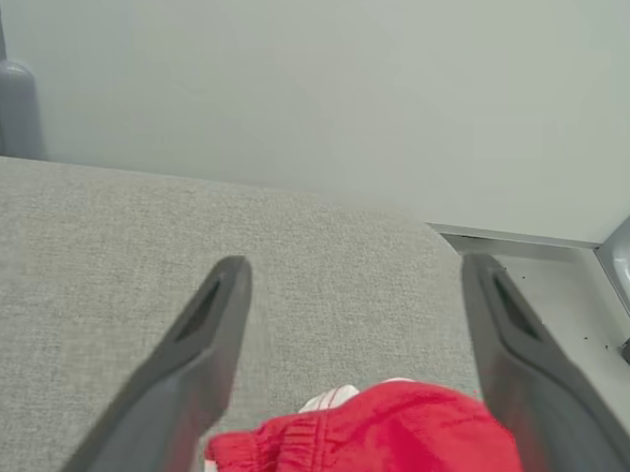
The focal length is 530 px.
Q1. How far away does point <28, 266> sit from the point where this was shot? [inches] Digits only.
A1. 10

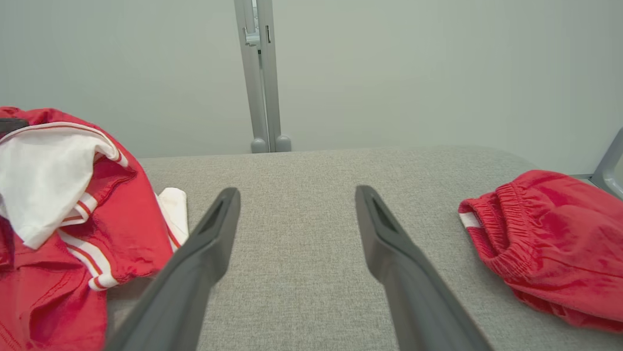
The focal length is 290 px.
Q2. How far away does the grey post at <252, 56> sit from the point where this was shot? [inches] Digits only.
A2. 24

